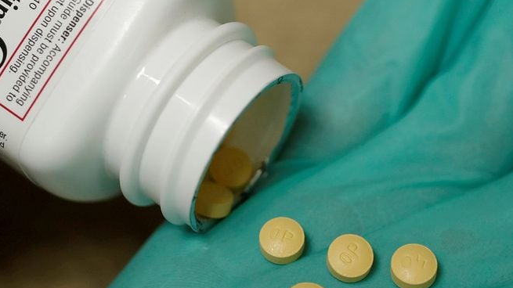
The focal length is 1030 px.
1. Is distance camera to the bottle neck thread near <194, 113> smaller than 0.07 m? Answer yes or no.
no
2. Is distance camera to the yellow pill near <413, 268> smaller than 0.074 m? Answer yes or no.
no
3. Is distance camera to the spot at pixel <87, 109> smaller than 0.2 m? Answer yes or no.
yes
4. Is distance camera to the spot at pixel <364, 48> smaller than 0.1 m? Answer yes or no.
no
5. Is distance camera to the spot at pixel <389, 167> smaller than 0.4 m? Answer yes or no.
yes
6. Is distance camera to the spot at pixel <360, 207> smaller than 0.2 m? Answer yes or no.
yes
